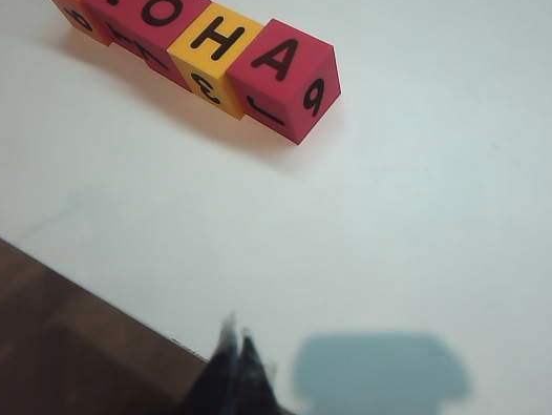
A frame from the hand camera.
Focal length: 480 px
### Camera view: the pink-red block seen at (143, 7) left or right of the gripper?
Left.

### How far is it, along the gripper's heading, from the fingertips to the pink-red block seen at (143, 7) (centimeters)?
Roughly 29.1 centimeters.

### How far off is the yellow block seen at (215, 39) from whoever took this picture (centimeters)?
Roughly 31.9 centimeters.

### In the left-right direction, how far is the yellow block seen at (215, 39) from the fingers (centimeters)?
4.1 centimeters to the left.

